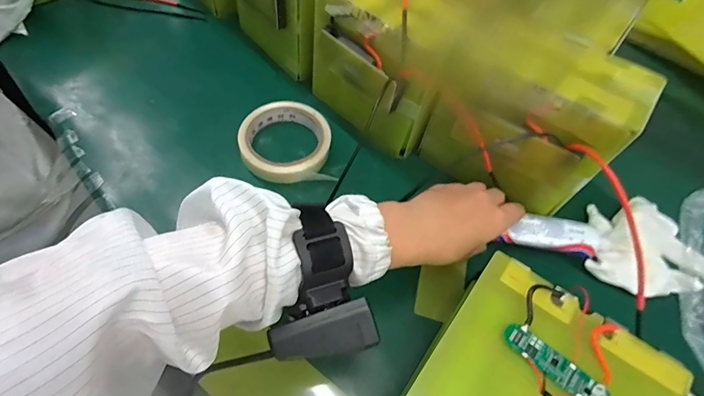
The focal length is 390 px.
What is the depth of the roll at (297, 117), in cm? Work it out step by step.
Edges: (237, 141), (331, 141)
Actual span ~ 10.4 cm
Apparent span = 331 - 237 = 94 px
Distance = focal length * actual span / apparent span = 390 * 10.4 / 94 = 43.1 cm
